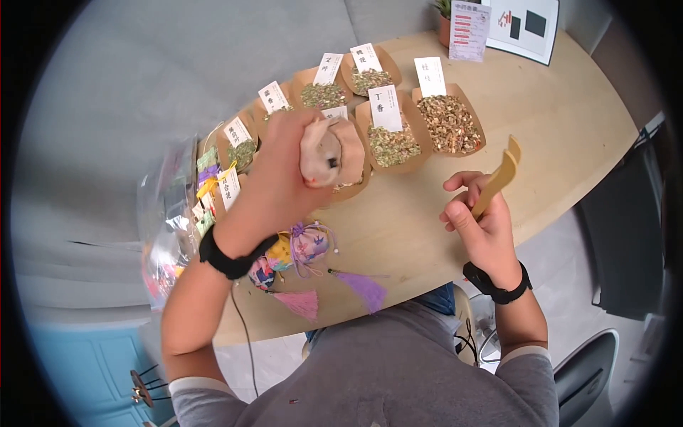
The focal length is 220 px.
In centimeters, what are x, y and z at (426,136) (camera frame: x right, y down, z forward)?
(14.8, -15.3, 36.1)

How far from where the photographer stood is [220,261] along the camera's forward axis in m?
0.186

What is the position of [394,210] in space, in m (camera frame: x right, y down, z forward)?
(0.084, -0.017, 0.375)

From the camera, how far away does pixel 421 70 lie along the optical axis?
1.145 feet

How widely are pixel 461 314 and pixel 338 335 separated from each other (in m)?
0.364

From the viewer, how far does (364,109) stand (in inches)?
15.74

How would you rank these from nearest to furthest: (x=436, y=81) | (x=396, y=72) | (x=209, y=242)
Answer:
(x=209, y=242) → (x=436, y=81) → (x=396, y=72)

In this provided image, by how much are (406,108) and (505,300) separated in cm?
37.5

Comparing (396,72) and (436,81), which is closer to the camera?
(436,81)

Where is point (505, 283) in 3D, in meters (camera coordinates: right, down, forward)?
(0.199, 0.078, 0.210)

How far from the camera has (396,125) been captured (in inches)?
15.24

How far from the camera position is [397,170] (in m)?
0.379

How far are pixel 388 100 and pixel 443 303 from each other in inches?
18.40

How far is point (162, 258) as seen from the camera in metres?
0.405

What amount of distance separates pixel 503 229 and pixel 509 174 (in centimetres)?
9.0

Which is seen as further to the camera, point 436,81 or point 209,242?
point 436,81

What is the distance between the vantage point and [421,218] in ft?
1.186

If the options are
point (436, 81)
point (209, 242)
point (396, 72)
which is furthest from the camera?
point (396, 72)

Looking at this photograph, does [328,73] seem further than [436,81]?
Yes

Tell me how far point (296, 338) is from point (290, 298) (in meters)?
0.880

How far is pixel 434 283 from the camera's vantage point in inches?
13.61

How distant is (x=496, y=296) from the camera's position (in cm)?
22.9

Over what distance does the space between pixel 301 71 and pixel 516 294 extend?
2.086ft
